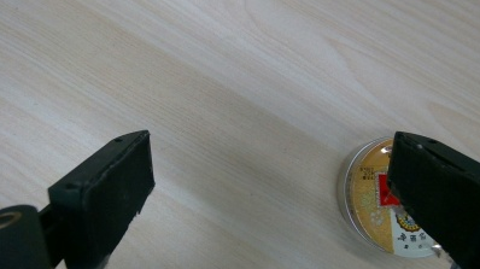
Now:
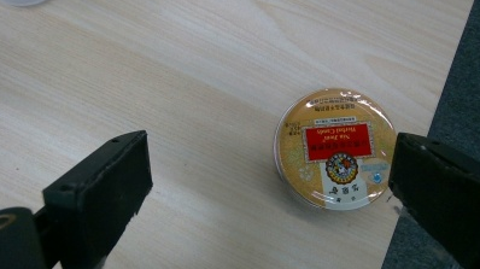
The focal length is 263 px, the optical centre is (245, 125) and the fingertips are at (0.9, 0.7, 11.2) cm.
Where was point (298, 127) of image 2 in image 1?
[372, 172]
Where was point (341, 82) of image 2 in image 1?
[404, 126]
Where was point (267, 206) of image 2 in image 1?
[327, 242]
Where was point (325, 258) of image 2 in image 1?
out of view
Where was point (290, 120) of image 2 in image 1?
[364, 164]
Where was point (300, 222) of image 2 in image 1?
[358, 260]
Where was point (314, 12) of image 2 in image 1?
[382, 55]
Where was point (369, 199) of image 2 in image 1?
[434, 250]
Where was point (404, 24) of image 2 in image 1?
[466, 75]
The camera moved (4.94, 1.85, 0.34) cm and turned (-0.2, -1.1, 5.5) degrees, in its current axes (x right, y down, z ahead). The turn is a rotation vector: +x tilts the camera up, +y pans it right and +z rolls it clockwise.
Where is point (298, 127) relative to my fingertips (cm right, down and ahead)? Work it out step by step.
Same point in image 1: (372, 172)
Lens distortion: small
Without the rotation = (372, 172) rotated by (0.2, 1.1, -5.5) degrees = (382, 159)
Shift in x = 382 - 298 = 84 px
Pixels from centre = 382 - 245 = 137 px
Depth = (focal length × move right - pixels from centre × move ahead) / shift = (263 × 4.94 - 137 × 0.34) / 84 = (1299.22 - 46.58) / 84 = 1252.64 / 84 = 14.9 cm
Right of the camera = (x - centre x) × depth / focal length = (298 - 245) × 14.9 / 263 = 3.0 cm
Down from the camera = (y - centre y) × depth / focal length = (127 - 125) × 14.9 / 263 = 0.1 cm
From the fingertips = (right, down, depth) - fingertips = (3.0, 0.1, 14.9) - (0.9, 0.7, 11.2) = (2.1, -0.6, 3.7) cm
Between the fingers? no
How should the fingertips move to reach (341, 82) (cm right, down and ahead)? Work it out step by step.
Same point in image 1: (404, 126)
Lens distortion: small
Without the rotation = (404, 126) rotated by (0.2, 1.1, -5.5) degrees = (410, 109)
Shift in x = 410 - 341 = 69 px
Pixels from centre = 410 - 245 = 165 px
Depth = (focal length × move right - pixels from centre × move ahead) / shift = (263 × 4.94 - 165 × 0.34) / 69 = (1299.22 - 56.1) / 69 = 1243.12 / 69 = 18.0 cm
Right of the camera = (x - centre x) × depth / focal length = (341 - 245) × 18.0 / 263 = 6.6 cm
Down from the camera = (y - centre y) × depth / focal length = (82 - 125) × 18.0 / 263 = -2.9 cm
From the fingertips = (right, down, depth) - fingertips = (6.6, -2.9, 18.0) - (0.9, 0.7, 11.2) = (5.7, -3.6, 6.8) cm
Between the fingers? no
